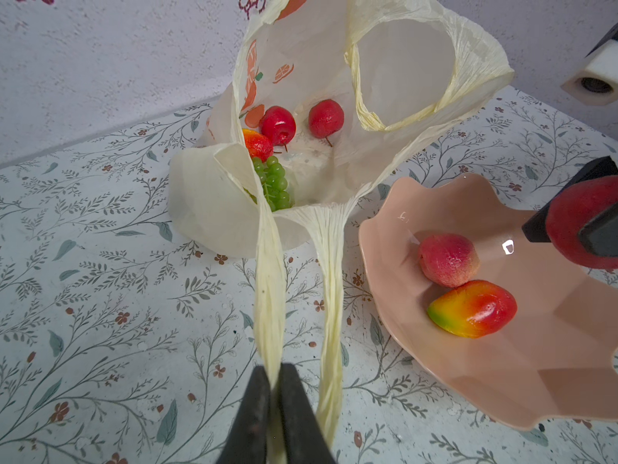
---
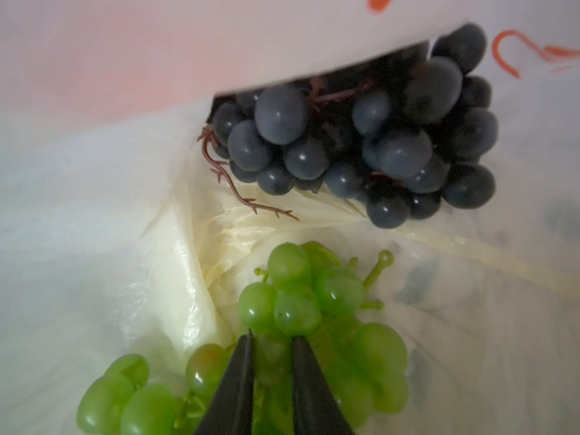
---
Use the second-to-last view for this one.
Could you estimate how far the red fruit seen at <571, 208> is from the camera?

22.9 cm

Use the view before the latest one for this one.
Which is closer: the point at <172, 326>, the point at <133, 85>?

the point at <172, 326>

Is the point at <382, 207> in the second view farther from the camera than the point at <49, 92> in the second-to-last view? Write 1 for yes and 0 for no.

0

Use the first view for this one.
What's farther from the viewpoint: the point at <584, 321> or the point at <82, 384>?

the point at <584, 321>

